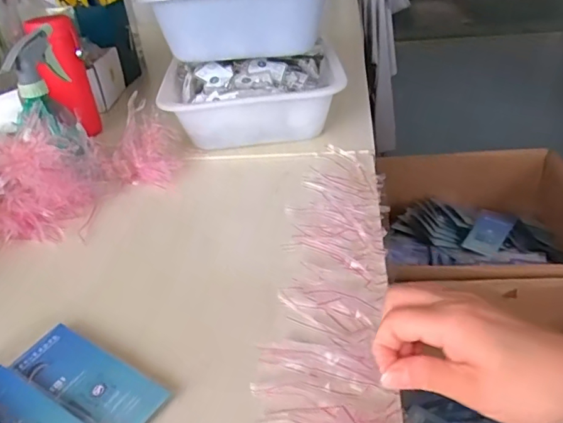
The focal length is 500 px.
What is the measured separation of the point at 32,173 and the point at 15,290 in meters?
0.131

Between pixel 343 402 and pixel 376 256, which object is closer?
pixel 343 402

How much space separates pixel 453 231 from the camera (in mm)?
1283

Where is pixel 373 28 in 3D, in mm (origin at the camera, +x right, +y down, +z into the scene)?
(292, -580, 1583)

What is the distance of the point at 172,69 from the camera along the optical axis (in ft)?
2.370

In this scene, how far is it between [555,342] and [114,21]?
92.5cm

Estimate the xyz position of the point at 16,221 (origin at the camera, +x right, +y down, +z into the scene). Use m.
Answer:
(-0.281, 0.011, 0.528)

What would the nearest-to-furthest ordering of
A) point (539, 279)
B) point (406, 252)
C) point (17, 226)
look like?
point (17, 226) < point (539, 279) < point (406, 252)

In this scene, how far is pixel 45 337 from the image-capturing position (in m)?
0.415

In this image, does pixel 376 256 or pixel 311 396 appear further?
pixel 376 256

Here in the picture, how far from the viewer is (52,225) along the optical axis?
54.1 cm

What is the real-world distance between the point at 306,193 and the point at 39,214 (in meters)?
0.289

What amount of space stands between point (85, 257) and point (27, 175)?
111 mm

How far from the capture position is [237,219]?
57.1 cm

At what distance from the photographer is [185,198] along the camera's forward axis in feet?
1.943

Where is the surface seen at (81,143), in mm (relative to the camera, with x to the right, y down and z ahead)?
(-242, -83, 604)

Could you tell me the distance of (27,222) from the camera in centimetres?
53.7

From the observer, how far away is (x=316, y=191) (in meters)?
0.558

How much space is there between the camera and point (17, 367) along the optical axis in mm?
389

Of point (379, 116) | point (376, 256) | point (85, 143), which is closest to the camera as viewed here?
point (376, 256)

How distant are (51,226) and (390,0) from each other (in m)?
1.444

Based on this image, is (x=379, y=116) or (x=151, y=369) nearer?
(x=151, y=369)

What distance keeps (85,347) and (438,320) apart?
0.280 m
